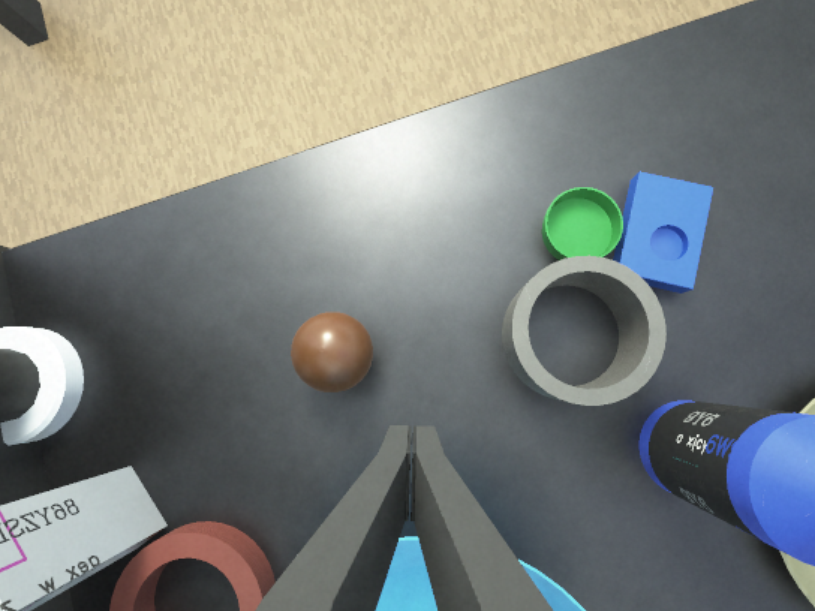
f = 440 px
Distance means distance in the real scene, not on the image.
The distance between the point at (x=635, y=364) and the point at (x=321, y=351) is 20.2 cm.
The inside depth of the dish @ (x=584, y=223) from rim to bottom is 1.5 cm.
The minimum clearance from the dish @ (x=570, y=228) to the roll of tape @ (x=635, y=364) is 0.4 cm.
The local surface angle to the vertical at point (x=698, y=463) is 0 deg.
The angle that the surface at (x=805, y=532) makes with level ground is 57 deg.
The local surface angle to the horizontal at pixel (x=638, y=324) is 90 deg.
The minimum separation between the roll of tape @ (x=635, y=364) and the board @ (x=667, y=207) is 0.7 cm.
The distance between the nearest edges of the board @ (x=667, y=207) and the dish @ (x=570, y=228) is 0.4 cm.
